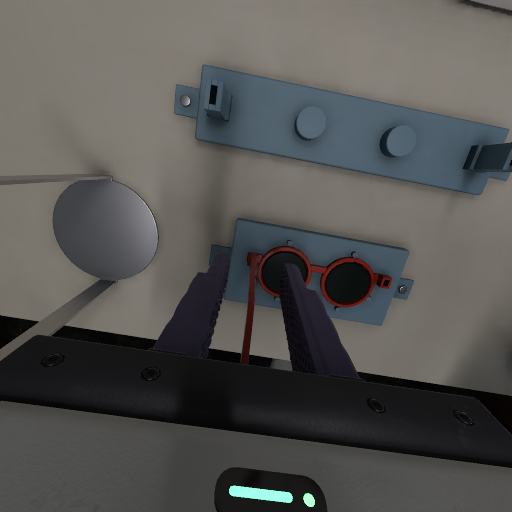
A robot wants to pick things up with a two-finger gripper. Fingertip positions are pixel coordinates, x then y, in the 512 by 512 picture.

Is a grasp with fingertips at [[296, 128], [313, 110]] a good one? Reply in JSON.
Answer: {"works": false, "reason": "too_narrow"}

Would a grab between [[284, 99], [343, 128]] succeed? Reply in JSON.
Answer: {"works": true}

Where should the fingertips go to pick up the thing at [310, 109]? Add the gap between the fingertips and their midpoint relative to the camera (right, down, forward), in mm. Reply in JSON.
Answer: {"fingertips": [[290, 103], [325, 146]], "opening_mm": 49, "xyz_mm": [46, -116, 236]}

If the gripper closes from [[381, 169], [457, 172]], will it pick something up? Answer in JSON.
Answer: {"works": false, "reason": "misses"}

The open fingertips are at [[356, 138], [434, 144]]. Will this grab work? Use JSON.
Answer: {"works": true}

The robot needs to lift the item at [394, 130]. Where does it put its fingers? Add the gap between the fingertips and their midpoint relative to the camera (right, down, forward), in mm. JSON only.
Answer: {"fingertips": [[393, 113], [398, 168]], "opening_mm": 47, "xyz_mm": [126, -103, 240]}

